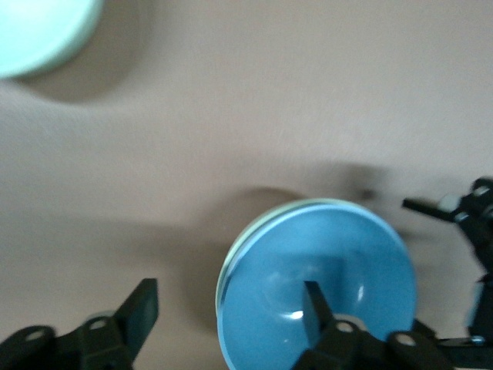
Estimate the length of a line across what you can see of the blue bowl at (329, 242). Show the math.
Physical span ≈ 12.9 cm
Edges: (217, 308), (406, 250)
Span in pixels = √((406 - 217)² + (308 - 250)²) = 198 px
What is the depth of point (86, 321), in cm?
11.1
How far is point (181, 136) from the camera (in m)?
0.224
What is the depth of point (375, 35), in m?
0.232
